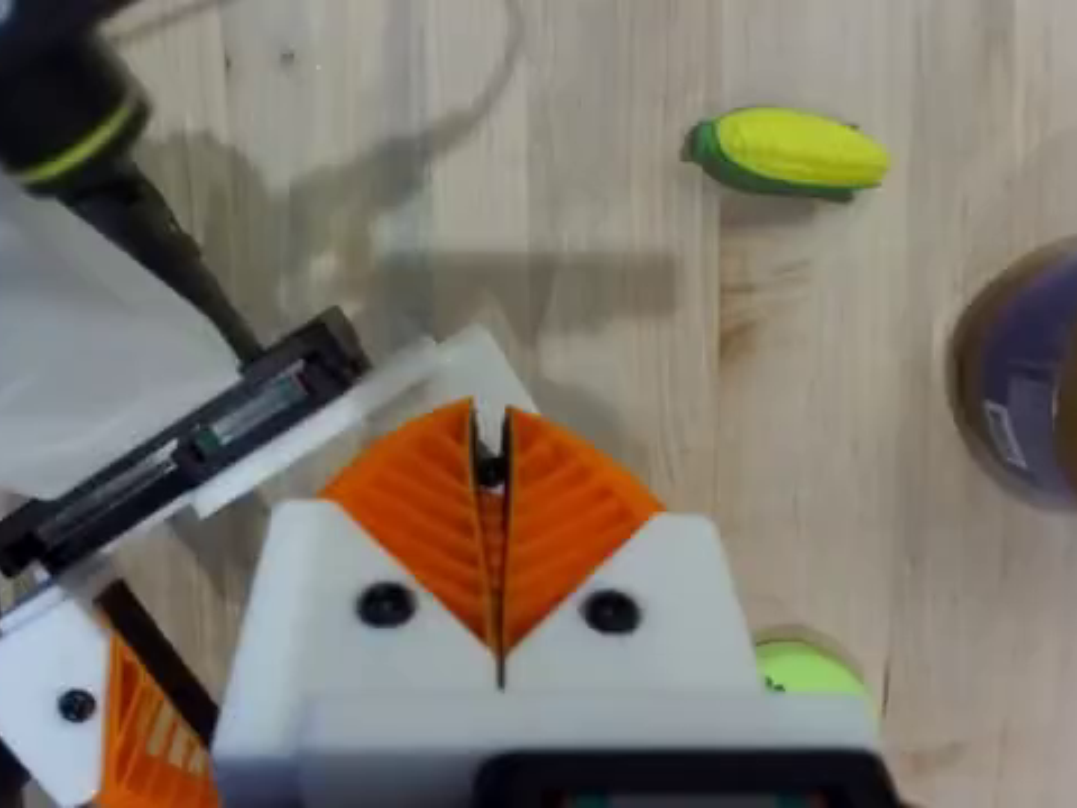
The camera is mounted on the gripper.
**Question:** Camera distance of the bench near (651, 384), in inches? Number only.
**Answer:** 15.9

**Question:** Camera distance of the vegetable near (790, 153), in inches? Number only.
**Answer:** 14.2

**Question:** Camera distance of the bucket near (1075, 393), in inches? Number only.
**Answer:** 12.4

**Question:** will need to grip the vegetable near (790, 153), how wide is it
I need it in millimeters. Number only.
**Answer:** 37

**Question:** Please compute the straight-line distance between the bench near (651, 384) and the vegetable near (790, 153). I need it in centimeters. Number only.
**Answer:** 12.2

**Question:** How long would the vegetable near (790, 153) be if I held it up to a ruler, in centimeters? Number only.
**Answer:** 9.1

